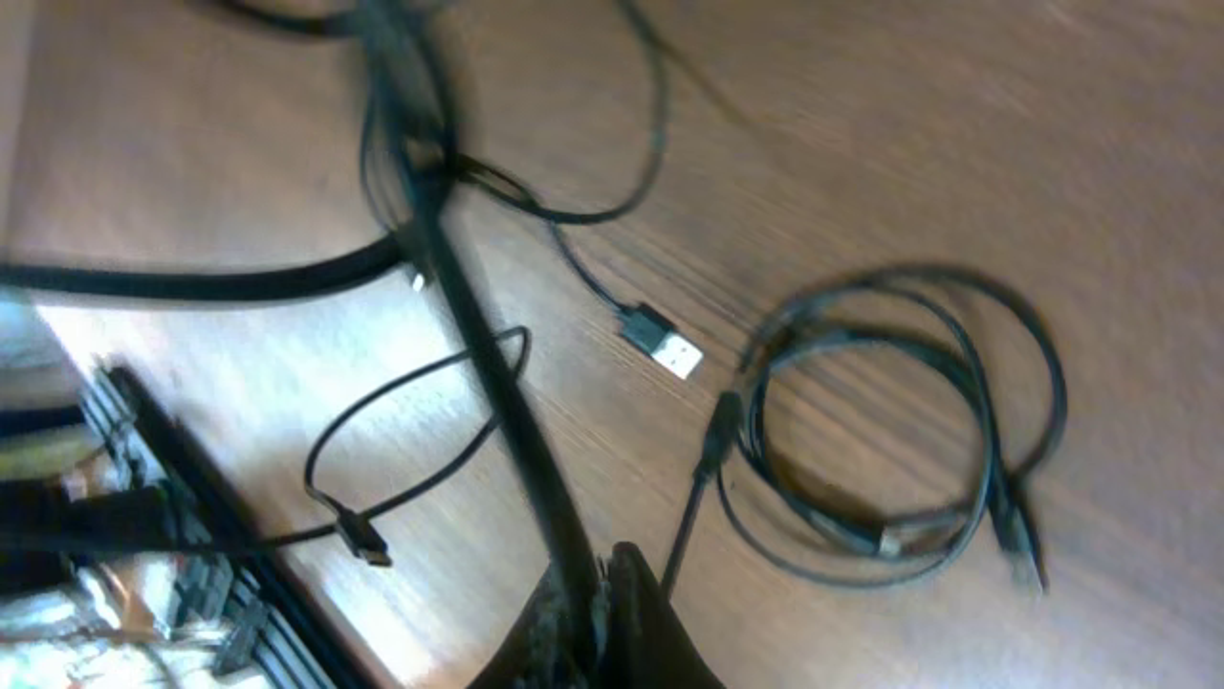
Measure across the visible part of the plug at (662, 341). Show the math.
Actual size ≈ 4.5 cm
Edges: (624, 312), (695, 366)
Size in pixels = √((695 − 624)² + (366 − 312)²) = 89 px
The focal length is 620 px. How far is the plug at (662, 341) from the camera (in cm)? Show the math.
Depth = focal length × actual size ÷ size in pixels = 620 × 4.5 ÷ 89 = 31.3 cm
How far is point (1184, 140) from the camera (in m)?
0.196
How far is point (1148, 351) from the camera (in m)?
0.202
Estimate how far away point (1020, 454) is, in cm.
22.1
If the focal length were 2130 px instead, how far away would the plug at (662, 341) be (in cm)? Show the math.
Depth = focal length × actual size ÷ size in pixels = 2130 × 4.5 ÷ 89 = 107.7 cm
